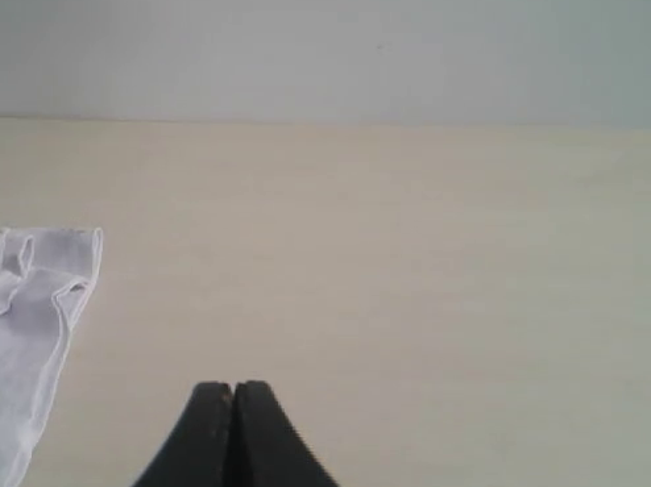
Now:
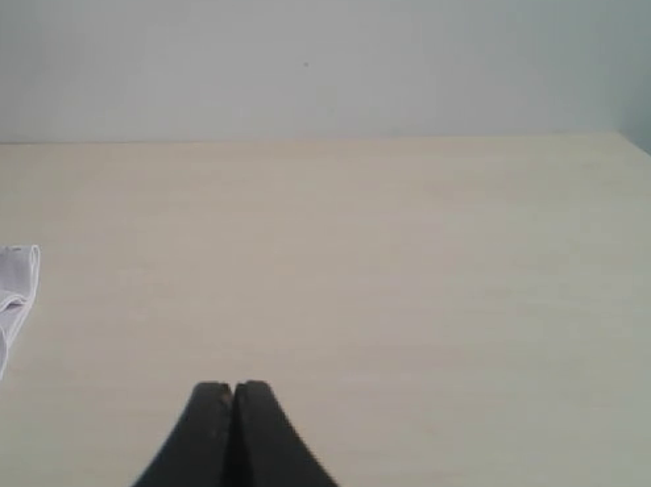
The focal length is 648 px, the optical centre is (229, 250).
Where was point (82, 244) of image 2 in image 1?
[144, 227]
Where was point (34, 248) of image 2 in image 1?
[98, 230]
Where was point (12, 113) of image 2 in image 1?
[77, 89]
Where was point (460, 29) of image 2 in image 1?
[550, 12]
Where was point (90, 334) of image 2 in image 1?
[151, 323]
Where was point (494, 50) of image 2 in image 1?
[586, 36]
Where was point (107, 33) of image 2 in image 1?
[175, 10]
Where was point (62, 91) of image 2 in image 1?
[128, 68]
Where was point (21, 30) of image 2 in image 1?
[90, 5]
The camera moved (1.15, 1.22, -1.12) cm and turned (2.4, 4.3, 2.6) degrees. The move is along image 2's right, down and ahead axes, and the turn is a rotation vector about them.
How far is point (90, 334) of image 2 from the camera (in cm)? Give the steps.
In image 1: (151, 323)
Lens distortion: small
Corrected for the turn = (151, 323) rotated by (-2.4, -4.3, -2.6) degrees = (105, 356)
Shift in y = 356 − 334 = 22 px
Pixels from centre = 356 − 250 = 106 px
Depth = (focal length × move down − pixels from centre × move ahead) ÷ shift = (648 × 1.22 − 106 × (-1.12)) ÷ 22 = (790.56 − (-118.72)) ÷ 22 = 909.28 ÷ 22 = 41.3 cm
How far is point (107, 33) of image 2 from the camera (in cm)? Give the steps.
In image 1: (175, 10)
Lens distortion: small
Corrected for the turn = (175, 10) rotated by (-2.4, -4.3, -2.6) degrees = (117, 42)
Shift in x = 117 − 107 = 10 px
Pixels from centre = 117 − 229 = -112 px
Depth = (focal length × move right − pixels from centre × move ahead) ÷ shift = (648 × 1.15 − (-112) × (-1.12)) ÷ 10 = (745.2 − 125.44) ÷ 10 = 619.76 ÷ 10 = 62.0 cm
